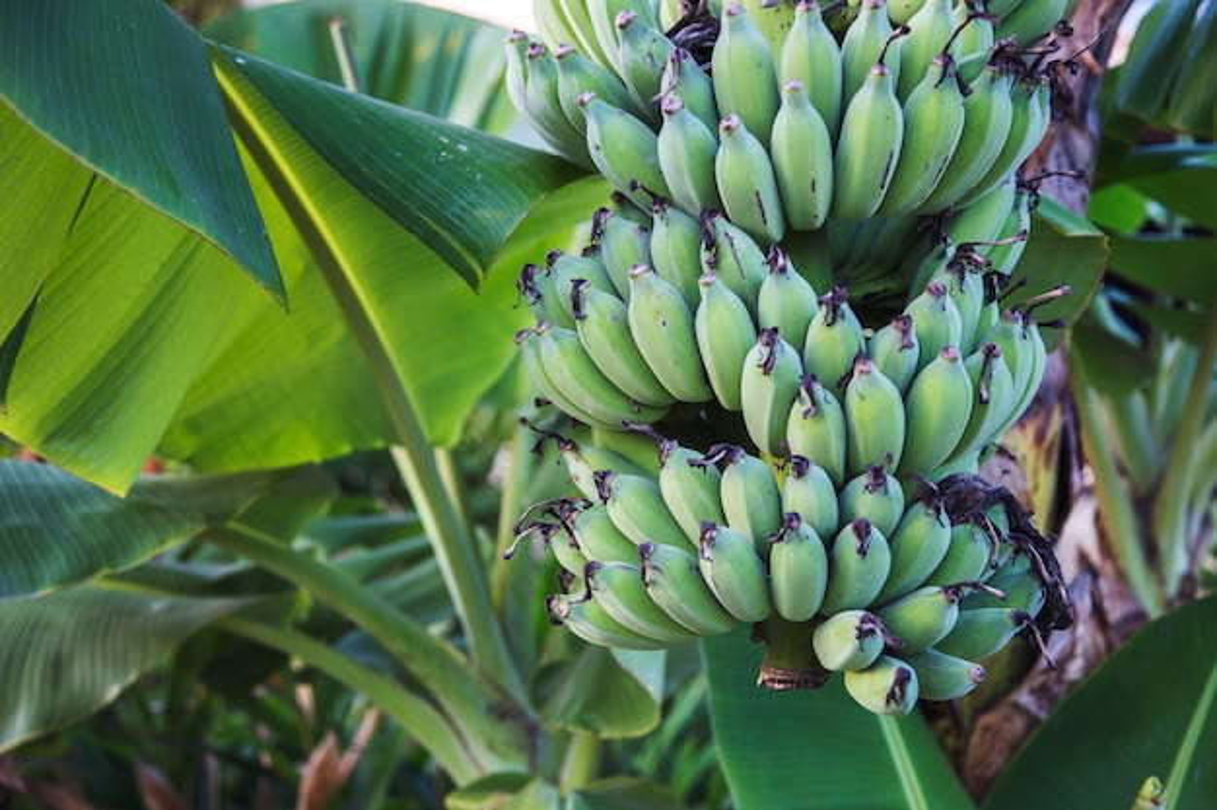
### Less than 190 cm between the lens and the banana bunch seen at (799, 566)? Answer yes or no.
yes

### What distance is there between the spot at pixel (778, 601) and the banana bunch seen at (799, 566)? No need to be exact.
4 cm

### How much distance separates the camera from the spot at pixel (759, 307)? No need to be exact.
105 cm

